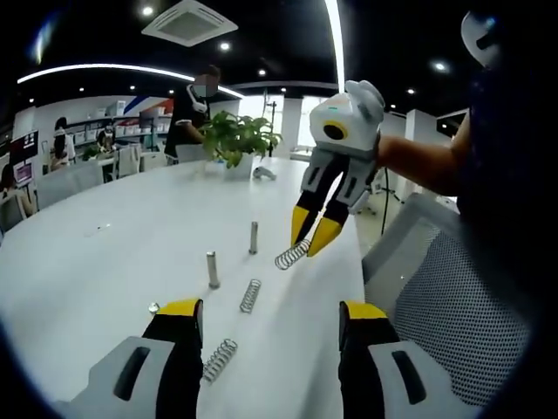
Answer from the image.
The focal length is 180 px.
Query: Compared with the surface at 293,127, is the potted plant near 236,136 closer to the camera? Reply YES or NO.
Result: YES
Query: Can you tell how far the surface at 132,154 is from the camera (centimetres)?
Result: ~185.9 centimetres
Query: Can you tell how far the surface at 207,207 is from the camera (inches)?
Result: ~19.5 inches
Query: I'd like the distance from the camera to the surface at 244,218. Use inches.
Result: ~17.8 inches
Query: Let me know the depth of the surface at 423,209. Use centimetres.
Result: ~23.4 centimetres
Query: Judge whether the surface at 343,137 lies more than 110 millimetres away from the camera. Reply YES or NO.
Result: YES
